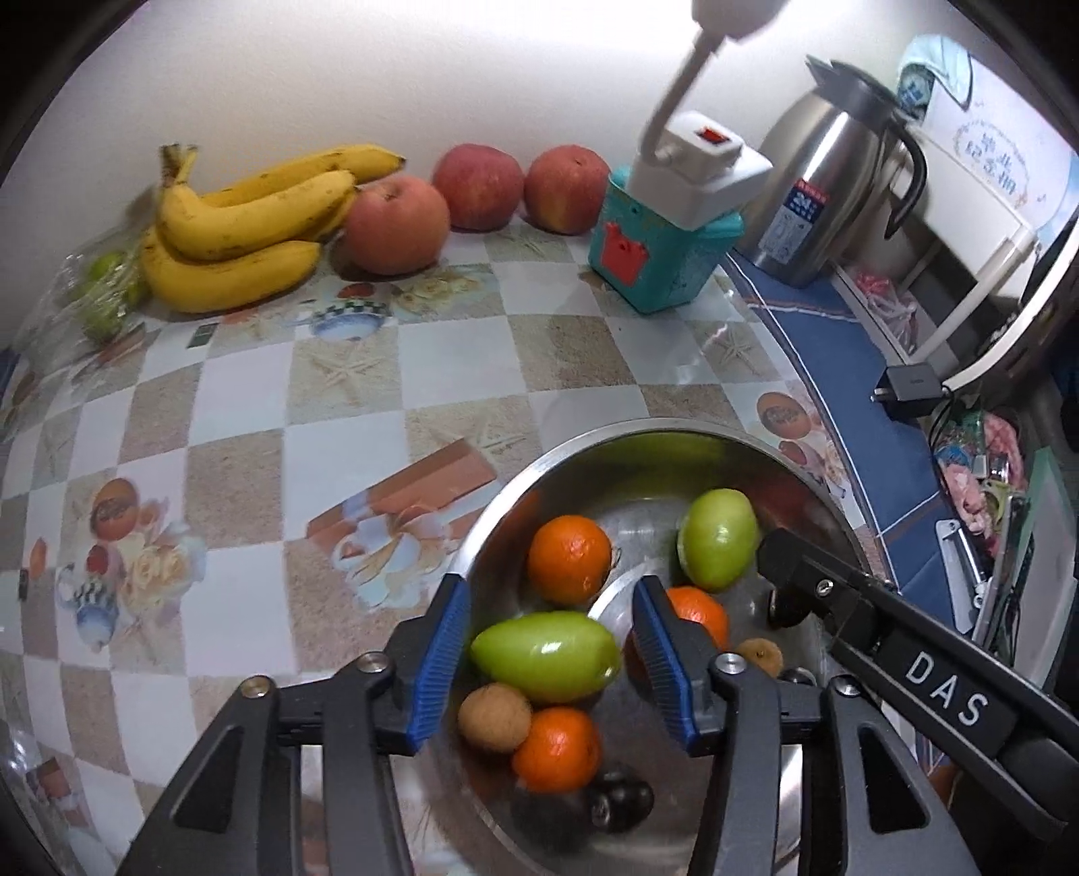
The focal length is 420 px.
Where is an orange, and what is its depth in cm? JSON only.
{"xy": [570, 558], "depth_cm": 15.7}
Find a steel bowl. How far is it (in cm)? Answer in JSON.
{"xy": [643, 474], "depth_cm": 20.1}
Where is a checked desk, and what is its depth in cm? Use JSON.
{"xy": [236, 418], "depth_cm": 18.3}
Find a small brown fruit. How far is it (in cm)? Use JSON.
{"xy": [493, 715], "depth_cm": 12.0}
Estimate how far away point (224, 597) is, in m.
0.147
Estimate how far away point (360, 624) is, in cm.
15.9
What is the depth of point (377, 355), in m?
0.218
